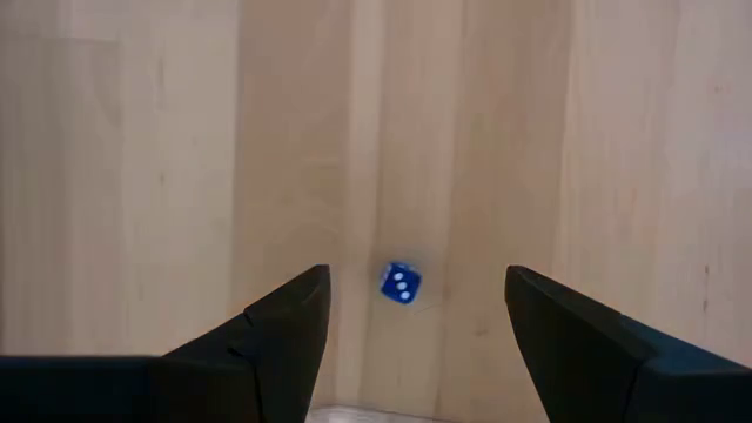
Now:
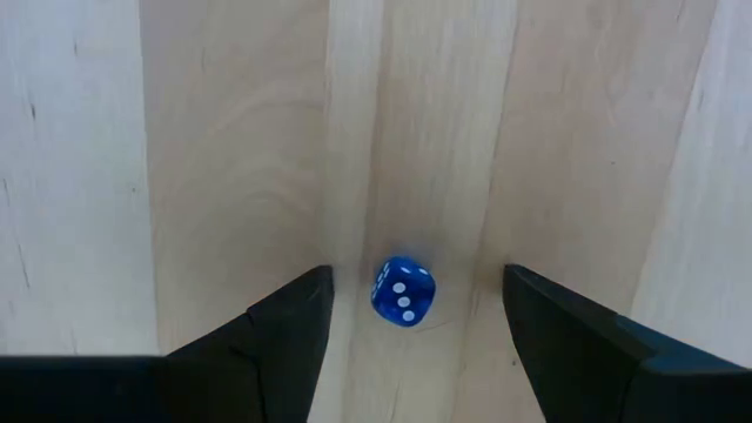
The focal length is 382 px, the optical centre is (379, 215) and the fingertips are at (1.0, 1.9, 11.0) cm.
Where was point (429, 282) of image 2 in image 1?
[417, 273]
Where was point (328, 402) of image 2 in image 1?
[351, 360]
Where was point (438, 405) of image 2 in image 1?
[431, 365]
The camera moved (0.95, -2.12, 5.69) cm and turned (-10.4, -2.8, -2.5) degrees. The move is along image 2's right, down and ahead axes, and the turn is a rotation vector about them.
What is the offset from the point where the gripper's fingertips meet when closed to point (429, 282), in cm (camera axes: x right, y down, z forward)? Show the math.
In image 1: (417, 273)
Lens distortion: small
Without the rotation = (417, 273) rotated by (10.4, 2.8, 2.5) degrees = (434, 205)
Parallax in y = 205 - 282 = -77 px
Pixels from centre = 205 - 215 = -10 px
Depth = (focal length * move down - pixels from centre * move ahead) / parallax = (382 * (-2.12) - (-10) * 5.69) / (-77) = (-809.84 - (-56.9)) / (-77) = -752.94 / (-77) = 9.8 cm
Right of the camera = (x - centre x) * depth / focal length = (429 - 379) * 9.8 / 382 = 1.3 cm
Down from the camera = (y - centre y) * depth / focal length = (282 - 215) * 9.8 / 382 = 1.7 cm
Offset = (right, down, depth) - fingertips = (1.3, 1.7, 9.8) - (1.0, 1.9, 11.0) = (0.3, -0.2, -1.2) cm
Is that point where the fingertips would close? yes
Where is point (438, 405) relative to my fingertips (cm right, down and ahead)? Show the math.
In image 1: (431, 365)
Lens distortion: small
Without the rotation = (431, 365) rotated by (10.4, 2.8, 2.5) degrees = (442, 293)
Parallax in y = 293 - 405 = -112 px
Pixels from centre = 293 - 215 = 78 px
Depth = (focal length * move down - pixels from centre * move ahead) / parallax = (382 * (-2.12) - 78 * 5.69) / (-112) = (-809.84 - 443.82) / (-112) = -1253.66 / (-112) = 11.2 cm
Right of the camera = (x - centre x) * depth / focal length = (438 - 379) * 11.2 / 382 = 1.7 cm
Down from the camera = (y - centre y) * depth / focal length = (405 - 215) * 11.2 / 382 = 5.6 cm
Offset = (right, down, depth) - fingertips = (1.7, 5.6, 11.2) - (1.0, 1.9, 11.0) = (0.7, 3.7, 0.2) cm
Is that point where the fingertips would close? no
